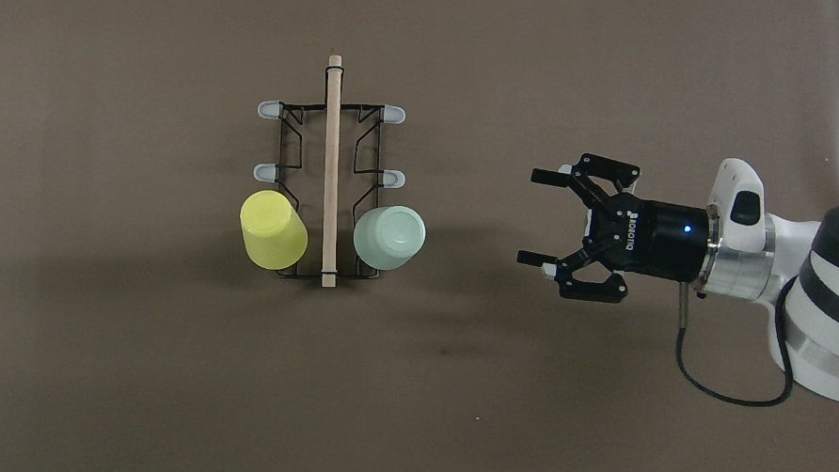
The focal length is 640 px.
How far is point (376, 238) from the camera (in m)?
0.702
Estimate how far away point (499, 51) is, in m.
0.881
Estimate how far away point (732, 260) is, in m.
0.581
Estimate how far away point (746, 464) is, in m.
0.814
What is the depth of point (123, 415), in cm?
82.2
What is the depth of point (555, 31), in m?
0.883
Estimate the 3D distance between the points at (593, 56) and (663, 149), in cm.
15.7
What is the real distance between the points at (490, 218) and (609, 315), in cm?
19.9
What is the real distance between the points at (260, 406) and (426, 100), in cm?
46.0
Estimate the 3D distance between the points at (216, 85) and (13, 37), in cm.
28.6
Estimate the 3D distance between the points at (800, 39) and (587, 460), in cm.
63.7
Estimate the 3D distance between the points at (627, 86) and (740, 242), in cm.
35.6
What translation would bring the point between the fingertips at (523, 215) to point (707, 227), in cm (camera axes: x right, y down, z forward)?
15.1, 0.8, -6.9
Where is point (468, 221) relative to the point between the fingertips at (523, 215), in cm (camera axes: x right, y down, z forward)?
-1.6, 1.5, 18.0
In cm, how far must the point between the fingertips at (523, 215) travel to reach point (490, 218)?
18.3
